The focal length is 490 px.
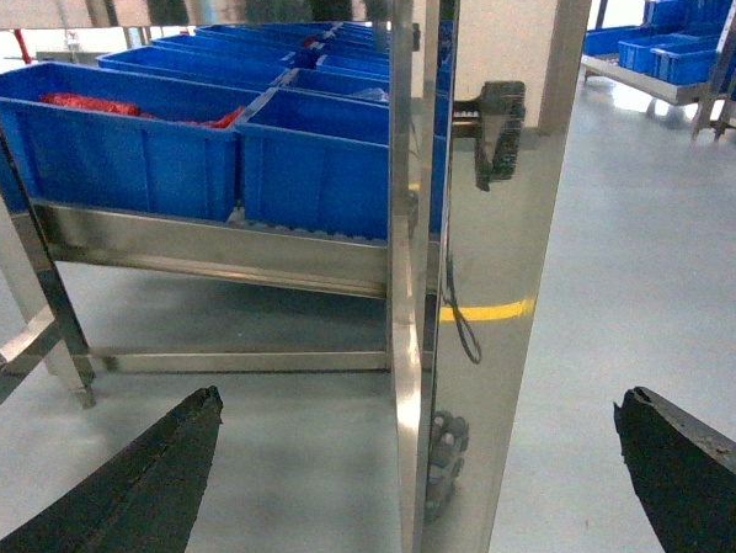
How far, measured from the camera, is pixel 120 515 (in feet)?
0.225

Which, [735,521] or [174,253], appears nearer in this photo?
[735,521]

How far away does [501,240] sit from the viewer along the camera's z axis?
17.3 centimetres

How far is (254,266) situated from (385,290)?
0.239 metres

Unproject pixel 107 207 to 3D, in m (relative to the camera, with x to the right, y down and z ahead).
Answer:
(-0.445, -0.118, 0.845)

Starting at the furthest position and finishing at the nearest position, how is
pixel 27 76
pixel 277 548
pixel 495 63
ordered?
pixel 27 76
pixel 277 548
pixel 495 63

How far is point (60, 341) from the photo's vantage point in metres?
0.798

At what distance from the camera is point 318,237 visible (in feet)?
2.813

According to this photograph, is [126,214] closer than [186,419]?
No

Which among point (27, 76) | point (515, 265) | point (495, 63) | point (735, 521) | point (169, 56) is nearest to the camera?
point (735, 521)

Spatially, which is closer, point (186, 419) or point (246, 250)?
point (186, 419)

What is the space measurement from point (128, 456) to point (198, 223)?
0.804 m

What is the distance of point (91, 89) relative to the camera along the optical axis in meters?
1.078

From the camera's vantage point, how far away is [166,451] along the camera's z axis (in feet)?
0.262

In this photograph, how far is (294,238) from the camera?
2.766ft

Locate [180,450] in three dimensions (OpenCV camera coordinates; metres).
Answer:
(-0.032, 0.030, 0.084)

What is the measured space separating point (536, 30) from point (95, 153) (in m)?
0.852

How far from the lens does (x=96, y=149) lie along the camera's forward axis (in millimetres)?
813

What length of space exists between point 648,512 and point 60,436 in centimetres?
97.5

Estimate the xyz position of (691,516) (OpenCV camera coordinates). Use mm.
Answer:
(52, 39, 77)

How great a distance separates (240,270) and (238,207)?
0.391 ft

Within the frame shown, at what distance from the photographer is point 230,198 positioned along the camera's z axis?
87.3 centimetres

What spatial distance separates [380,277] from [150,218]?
1.322ft
